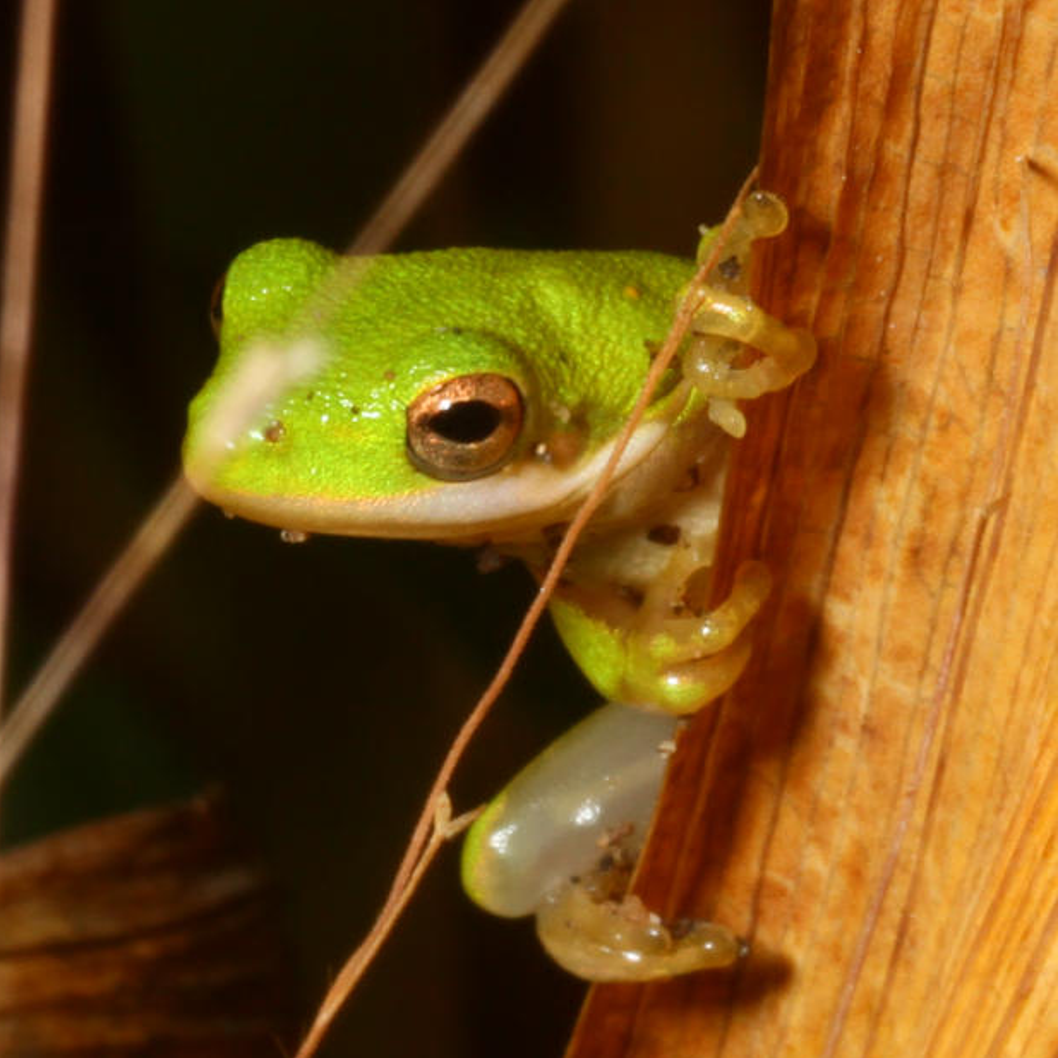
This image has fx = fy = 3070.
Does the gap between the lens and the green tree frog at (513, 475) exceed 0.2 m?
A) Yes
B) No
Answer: B
